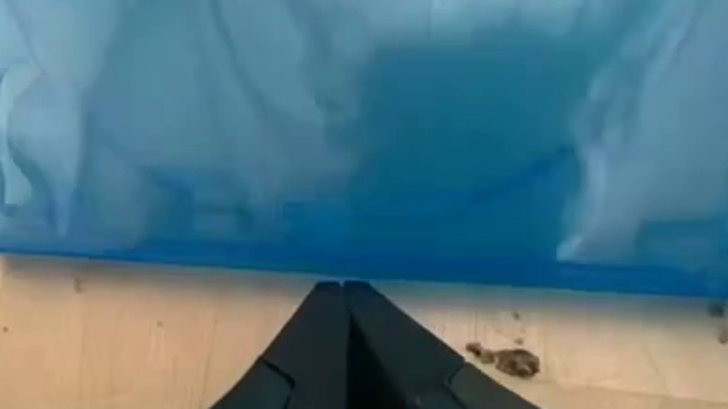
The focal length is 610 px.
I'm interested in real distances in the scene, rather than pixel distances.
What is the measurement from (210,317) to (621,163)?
74mm

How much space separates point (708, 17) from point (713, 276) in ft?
0.138

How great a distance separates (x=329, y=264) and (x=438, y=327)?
22 mm

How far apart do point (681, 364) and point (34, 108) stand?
11.7 cm

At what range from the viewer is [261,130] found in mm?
105

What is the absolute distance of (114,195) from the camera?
106 millimetres

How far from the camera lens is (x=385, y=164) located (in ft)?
0.350

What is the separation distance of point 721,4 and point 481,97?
0.130ft

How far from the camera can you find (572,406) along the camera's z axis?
9.8 cm

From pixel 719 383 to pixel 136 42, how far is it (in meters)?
0.110

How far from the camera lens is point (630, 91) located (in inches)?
4.17

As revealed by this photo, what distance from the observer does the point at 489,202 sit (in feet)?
0.353

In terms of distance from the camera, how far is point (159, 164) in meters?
0.106

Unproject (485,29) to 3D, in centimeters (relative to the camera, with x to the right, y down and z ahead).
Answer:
(1.9, -2.9, 10.3)

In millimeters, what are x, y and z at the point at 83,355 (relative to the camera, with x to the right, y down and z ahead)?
(-49, 27, 101)

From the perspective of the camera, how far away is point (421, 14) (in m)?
0.103

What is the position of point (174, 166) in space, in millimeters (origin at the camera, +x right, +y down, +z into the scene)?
(-34, -7, 106)

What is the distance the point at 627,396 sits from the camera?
0.326 ft
